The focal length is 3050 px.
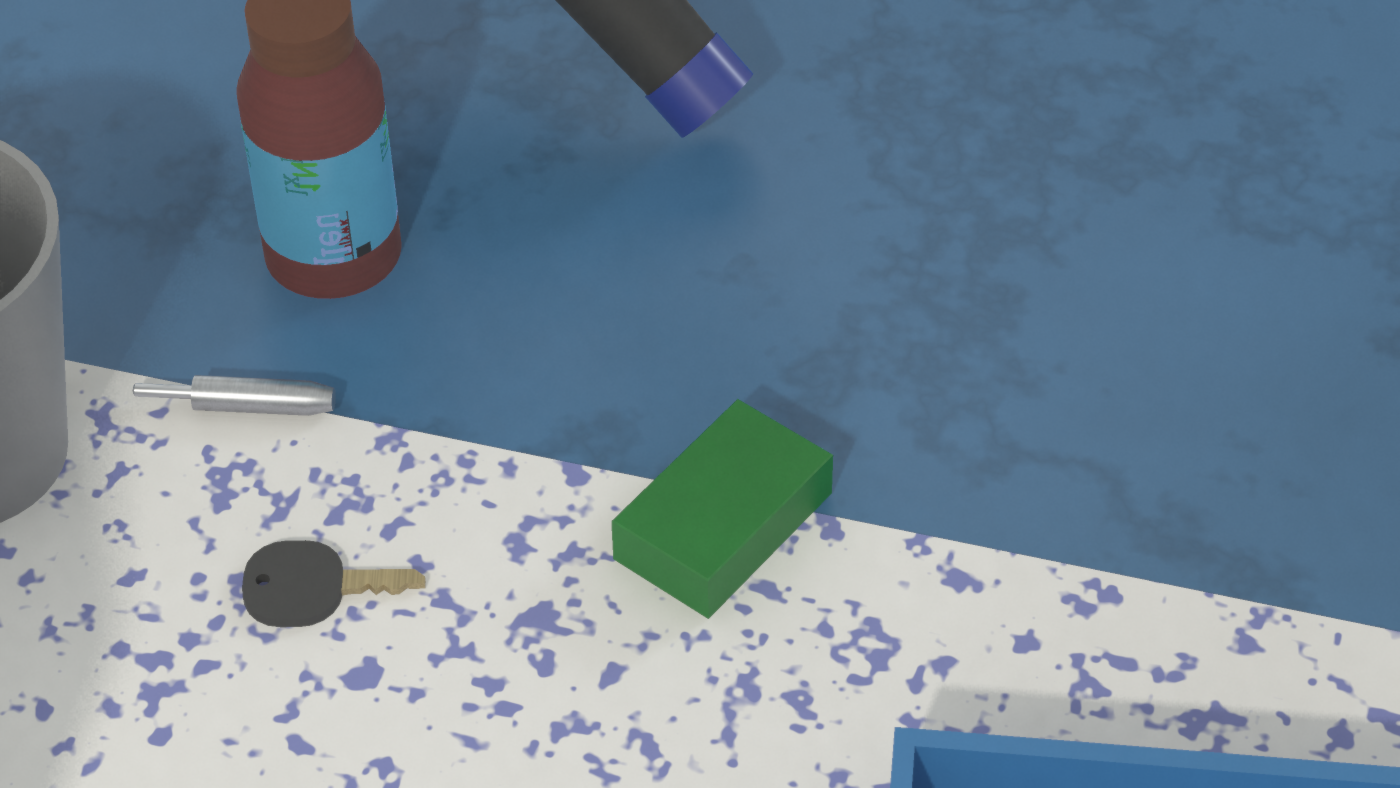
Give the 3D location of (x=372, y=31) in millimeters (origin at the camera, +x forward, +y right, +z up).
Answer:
(1002, -107, 119)

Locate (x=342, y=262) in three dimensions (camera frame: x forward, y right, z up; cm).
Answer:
(91.3, -10.7, 3.9)

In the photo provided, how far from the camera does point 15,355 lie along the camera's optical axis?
0.816 meters

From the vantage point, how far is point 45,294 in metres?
0.816

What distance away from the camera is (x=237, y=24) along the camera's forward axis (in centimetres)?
100.5

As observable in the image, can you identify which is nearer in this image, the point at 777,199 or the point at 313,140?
the point at 313,140

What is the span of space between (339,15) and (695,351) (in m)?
0.145

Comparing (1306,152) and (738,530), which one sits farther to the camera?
(1306,152)

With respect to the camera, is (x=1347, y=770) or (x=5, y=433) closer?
(x=1347, y=770)

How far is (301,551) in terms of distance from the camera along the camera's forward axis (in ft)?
2.803

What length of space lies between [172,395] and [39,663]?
0.314ft

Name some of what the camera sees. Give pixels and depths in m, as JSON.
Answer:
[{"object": "block", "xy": [722, 508], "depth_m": 0.844}, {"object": "plug", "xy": [247, 395], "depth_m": 0.885}]

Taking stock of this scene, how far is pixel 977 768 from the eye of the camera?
777 mm

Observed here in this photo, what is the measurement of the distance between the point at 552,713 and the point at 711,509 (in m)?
0.073

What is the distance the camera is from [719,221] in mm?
943

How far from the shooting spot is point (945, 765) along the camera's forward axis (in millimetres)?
777

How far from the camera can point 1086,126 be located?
3.180 feet
